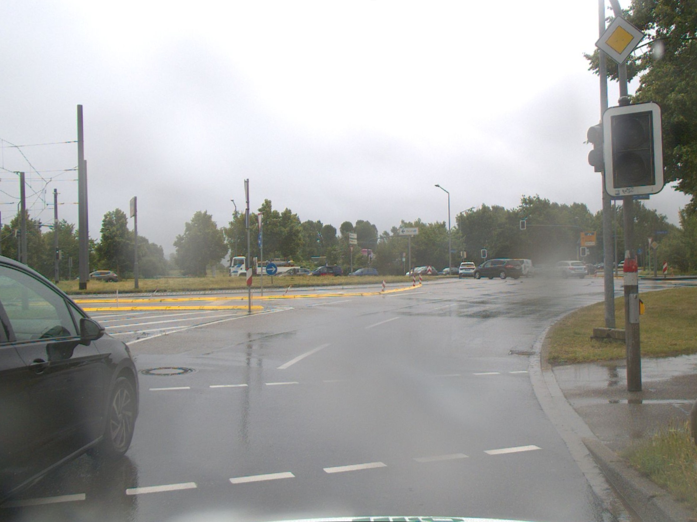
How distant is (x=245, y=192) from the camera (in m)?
20.6

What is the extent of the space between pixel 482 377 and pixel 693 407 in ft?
9.55

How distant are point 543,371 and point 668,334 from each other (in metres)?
4.58

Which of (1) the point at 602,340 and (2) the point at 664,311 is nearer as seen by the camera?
(1) the point at 602,340

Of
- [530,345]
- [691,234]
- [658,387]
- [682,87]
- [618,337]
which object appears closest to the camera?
[658,387]

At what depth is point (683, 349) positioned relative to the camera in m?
11.2

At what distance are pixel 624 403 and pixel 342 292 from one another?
2353cm

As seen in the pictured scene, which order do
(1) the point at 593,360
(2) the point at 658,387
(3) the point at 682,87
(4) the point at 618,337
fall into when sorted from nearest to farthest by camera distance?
(2) the point at 658,387, (1) the point at 593,360, (4) the point at 618,337, (3) the point at 682,87

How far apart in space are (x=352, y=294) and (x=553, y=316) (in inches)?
571

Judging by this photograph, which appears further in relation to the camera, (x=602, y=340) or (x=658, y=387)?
(x=602, y=340)

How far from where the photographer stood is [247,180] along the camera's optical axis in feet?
67.6

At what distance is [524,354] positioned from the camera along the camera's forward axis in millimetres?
11807

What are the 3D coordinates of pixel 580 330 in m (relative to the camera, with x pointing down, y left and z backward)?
(1.30, -4.54, -13.62)

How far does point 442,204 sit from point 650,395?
37913 millimetres

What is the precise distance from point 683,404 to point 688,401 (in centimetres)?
9

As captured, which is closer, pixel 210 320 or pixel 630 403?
pixel 630 403

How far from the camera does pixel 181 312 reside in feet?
67.7

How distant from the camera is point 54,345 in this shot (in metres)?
4.49

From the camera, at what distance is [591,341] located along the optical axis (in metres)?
12.2

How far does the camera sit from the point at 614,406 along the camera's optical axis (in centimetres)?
744

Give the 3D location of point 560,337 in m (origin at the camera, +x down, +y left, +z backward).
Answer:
(1.34, -3.91, -12.84)

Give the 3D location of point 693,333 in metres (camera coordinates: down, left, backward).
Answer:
(1.34, -6.71, -13.48)

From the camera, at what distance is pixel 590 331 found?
13.7 meters
